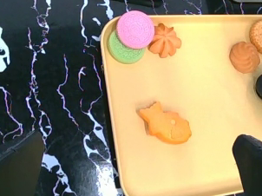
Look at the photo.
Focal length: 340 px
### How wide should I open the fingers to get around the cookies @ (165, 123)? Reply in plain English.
It measures about 3.5 centimetres.

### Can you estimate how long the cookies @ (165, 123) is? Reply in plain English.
My estimate is 6.4 centimetres.

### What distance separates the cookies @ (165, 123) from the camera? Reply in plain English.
37.4 centimetres.

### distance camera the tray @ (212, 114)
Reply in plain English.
I'd estimate 41.0 centimetres.

